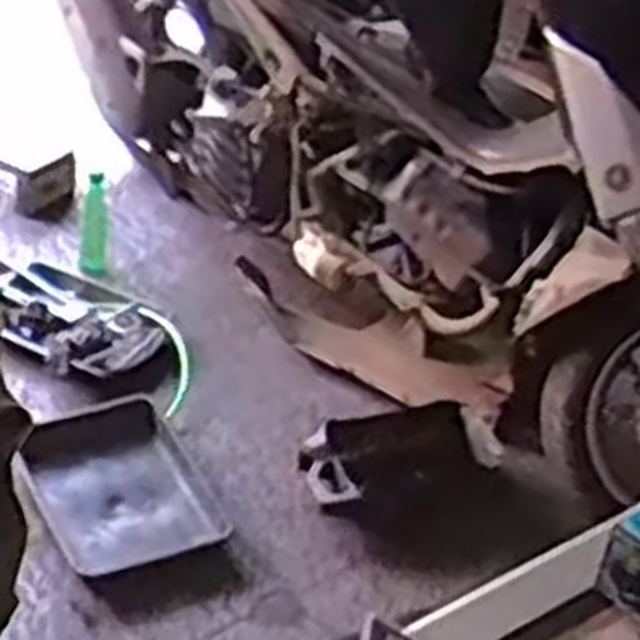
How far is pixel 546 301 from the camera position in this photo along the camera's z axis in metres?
1.921

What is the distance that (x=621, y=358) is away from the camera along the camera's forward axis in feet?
6.291

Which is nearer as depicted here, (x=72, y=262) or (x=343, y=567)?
(x=343, y=567)

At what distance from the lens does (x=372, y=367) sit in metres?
2.243

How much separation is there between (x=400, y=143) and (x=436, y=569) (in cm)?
68.8

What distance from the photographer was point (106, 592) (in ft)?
5.962

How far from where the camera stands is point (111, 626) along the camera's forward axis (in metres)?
1.779

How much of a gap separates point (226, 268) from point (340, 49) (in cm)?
46.0

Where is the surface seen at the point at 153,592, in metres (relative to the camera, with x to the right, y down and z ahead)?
(-0.245, 0.402, 1.838)

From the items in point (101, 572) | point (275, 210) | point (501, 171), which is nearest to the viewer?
point (101, 572)

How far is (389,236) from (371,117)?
0.201 meters

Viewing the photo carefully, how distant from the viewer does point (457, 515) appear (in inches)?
77.99

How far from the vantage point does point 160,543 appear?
1.897 m

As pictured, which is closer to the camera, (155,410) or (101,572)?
(101,572)

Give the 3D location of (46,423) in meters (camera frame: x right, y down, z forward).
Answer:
(-0.451, 0.169, 2.052)

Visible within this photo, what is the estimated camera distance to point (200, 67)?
245.1cm

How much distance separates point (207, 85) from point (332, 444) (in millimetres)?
807

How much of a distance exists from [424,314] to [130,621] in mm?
726

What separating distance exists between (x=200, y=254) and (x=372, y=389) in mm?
453

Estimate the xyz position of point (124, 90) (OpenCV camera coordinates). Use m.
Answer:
(-0.371, -0.435, 2.409)

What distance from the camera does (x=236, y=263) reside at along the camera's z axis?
7.758 feet

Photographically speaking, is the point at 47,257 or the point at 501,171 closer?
the point at 501,171

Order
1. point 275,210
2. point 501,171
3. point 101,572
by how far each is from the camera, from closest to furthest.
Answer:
point 101,572 < point 501,171 < point 275,210
